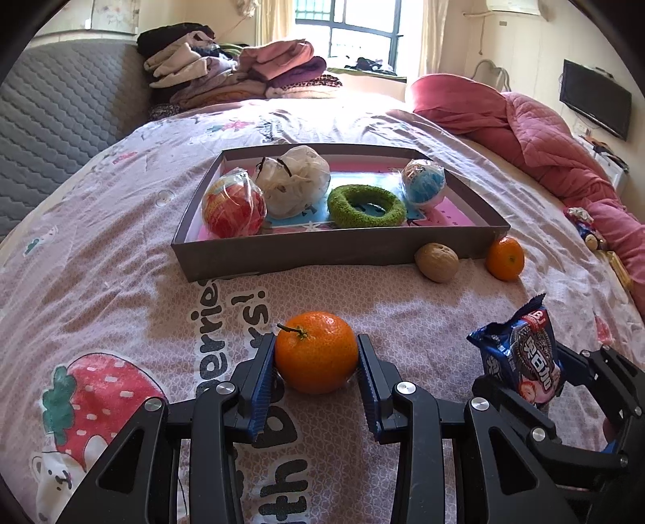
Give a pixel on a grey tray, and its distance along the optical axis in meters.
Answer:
(323, 252), 0.174 meters

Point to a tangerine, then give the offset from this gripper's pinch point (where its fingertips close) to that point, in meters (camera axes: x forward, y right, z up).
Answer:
(317, 352), offset (-0.033, 0.000, 0.004)

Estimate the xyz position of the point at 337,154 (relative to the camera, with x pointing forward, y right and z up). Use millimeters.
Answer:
(338, 28, 181)

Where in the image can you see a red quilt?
(544, 149)

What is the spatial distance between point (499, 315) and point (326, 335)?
0.14 metres

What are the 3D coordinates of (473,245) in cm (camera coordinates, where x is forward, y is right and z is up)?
(19.5, 14.1, 2.8)

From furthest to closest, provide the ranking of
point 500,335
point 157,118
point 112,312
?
point 157,118 > point 112,312 > point 500,335

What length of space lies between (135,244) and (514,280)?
14.44 inches

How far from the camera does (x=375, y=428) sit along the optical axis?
7.0 centimetres

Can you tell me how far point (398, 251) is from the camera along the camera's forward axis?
0.601ft

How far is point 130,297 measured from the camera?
154 mm

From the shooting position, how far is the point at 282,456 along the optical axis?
0.306 ft

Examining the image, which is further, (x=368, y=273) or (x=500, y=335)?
(x=368, y=273)

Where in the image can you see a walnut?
[436,262]

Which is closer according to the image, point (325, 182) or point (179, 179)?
point (325, 182)

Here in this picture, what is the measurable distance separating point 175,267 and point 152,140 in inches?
20.40

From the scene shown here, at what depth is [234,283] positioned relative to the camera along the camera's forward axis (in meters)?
0.17

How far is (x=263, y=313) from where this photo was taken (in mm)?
151

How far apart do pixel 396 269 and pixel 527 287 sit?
13.9 cm

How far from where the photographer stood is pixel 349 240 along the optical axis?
170 millimetres

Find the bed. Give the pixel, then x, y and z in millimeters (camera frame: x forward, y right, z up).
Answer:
[121, 258], at (180, -185, 17)

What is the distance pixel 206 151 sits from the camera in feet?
1.21
